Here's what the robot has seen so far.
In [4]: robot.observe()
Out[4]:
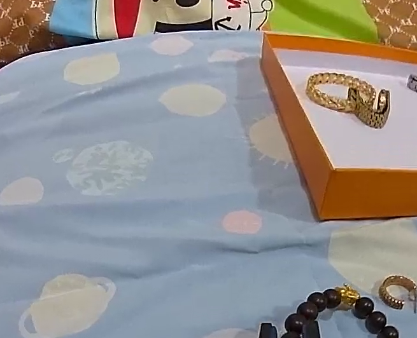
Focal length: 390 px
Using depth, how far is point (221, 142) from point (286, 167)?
4.5cm
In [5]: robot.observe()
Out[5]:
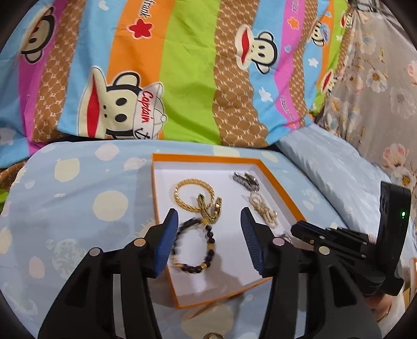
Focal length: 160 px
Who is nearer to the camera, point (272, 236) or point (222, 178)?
point (272, 236)
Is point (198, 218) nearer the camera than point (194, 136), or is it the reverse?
point (198, 218)
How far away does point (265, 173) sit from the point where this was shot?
29.2cm
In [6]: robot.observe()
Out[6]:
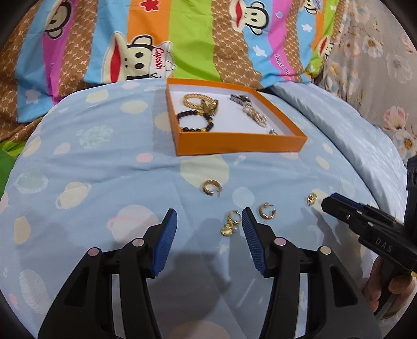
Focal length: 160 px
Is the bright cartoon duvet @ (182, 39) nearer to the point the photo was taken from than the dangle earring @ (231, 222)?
no
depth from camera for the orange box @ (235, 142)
18.6cm
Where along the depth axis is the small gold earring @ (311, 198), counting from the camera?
17.5cm
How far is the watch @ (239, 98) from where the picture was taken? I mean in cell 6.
32.5cm
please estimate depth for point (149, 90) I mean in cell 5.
32.2cm
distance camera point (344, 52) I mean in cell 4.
33.9cm
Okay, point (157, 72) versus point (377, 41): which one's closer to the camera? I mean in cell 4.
point (157, 72)
